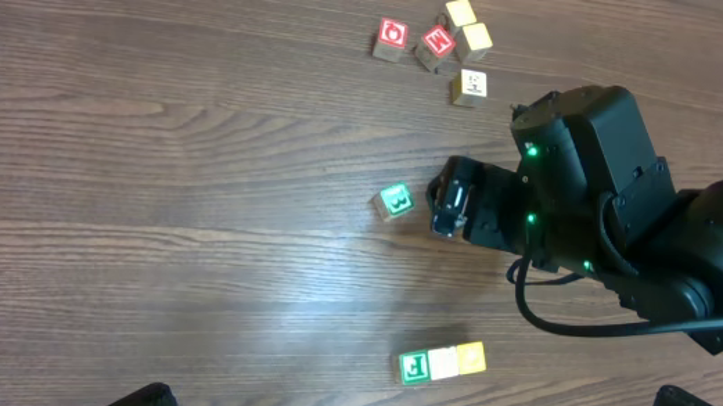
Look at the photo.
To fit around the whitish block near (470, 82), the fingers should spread 39 millimeters.
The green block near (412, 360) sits 443 millimeters from the camera.
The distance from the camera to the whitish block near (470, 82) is 507 millimeters.
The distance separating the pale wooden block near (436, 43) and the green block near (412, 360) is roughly 346 millimeters.
